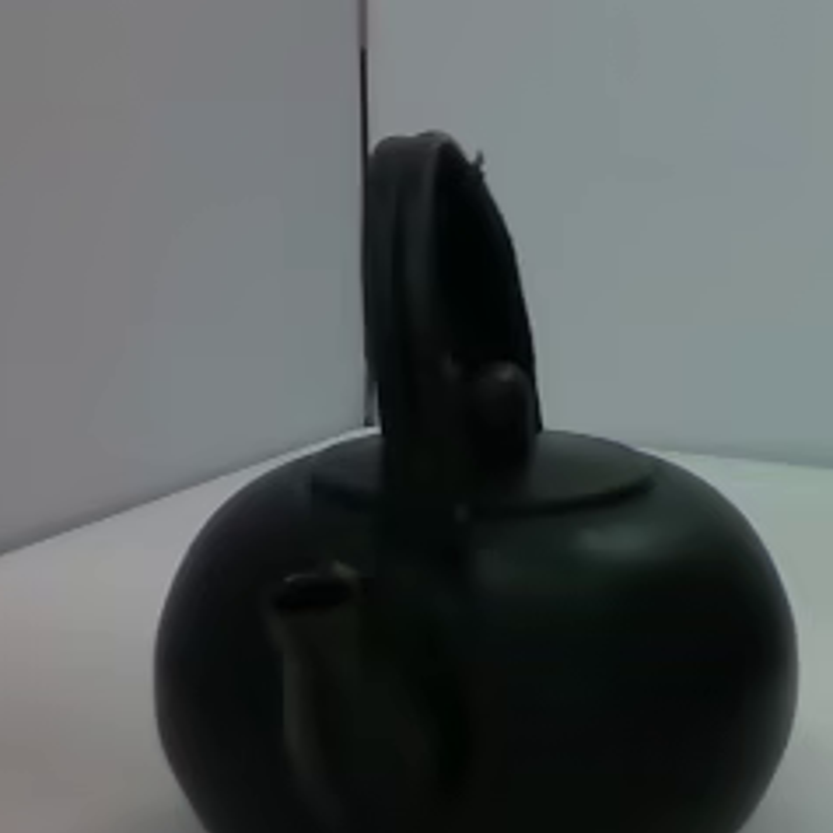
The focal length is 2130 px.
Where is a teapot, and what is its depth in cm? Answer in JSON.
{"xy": [477, 677], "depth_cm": 38.9}
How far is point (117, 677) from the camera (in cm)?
58.2
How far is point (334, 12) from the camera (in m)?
0.85
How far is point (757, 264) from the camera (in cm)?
84.1
